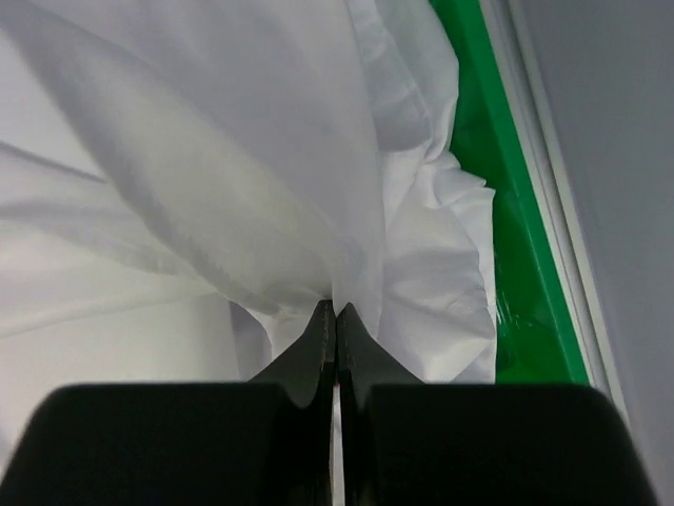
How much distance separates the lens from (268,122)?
196 mm

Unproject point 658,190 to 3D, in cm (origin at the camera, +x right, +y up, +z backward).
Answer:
(19.0, 4.0, -24.4)

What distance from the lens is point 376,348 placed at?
101mm

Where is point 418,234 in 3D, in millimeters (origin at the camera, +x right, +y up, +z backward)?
(39, 12, -207)

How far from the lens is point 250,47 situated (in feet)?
0.651

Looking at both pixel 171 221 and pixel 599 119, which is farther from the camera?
pixel 599 119

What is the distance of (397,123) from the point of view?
0.678 ft

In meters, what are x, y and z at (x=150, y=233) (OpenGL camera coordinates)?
(-0.092, 0.012, -0.197)

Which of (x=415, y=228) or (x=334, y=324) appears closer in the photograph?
(x=334, y=324)

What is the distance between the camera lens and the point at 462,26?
0.651ft

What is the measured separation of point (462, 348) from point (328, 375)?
0.416 ft

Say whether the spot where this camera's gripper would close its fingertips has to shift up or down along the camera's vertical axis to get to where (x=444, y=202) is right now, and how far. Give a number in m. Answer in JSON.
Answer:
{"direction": "up", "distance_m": 0.047}

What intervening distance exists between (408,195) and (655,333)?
0.728 ft

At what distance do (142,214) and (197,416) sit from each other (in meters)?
0.185

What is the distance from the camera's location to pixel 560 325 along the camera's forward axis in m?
0.229

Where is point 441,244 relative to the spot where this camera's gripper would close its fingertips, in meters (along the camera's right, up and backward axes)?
(0.052, 0.026, -0.058)

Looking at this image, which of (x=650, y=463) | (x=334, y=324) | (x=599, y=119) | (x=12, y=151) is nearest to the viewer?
(x=334, y=324)

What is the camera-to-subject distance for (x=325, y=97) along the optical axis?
0.648 feet

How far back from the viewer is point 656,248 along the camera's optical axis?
0.262 m

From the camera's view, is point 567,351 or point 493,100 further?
point 567,351

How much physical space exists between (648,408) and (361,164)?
1.005 ft

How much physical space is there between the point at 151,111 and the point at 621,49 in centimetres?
25.5

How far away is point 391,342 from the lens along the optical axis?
188mm

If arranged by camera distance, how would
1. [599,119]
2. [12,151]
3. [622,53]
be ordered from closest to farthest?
[12,151]
[622,53]
[599,119]

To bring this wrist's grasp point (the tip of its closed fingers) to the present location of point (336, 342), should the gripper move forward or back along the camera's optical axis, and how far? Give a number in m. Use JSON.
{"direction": "back", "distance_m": 0.042}

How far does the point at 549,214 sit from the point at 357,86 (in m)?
0.167

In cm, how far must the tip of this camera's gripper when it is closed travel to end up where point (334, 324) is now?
2.7
